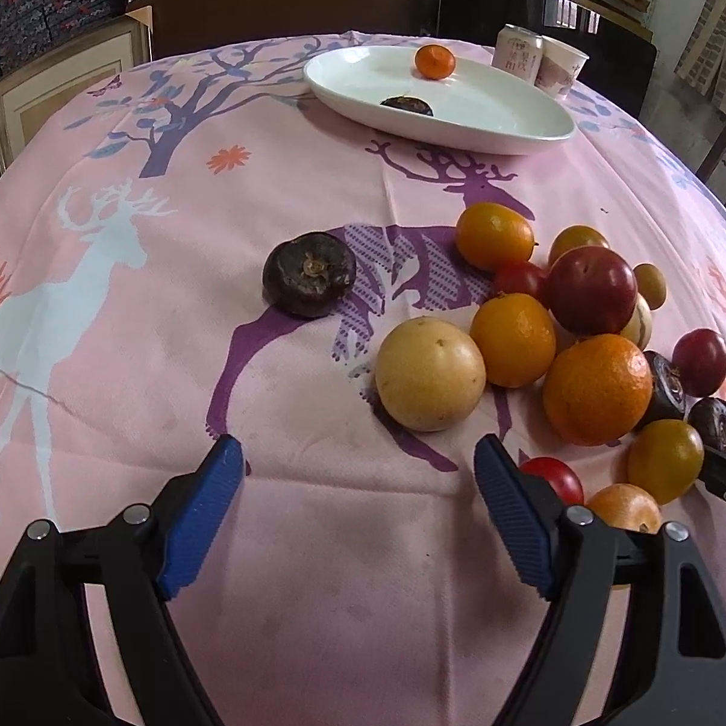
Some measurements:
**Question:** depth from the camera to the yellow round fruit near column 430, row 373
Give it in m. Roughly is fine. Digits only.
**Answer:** 0.12

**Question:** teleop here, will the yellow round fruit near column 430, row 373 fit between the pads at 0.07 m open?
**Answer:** yes

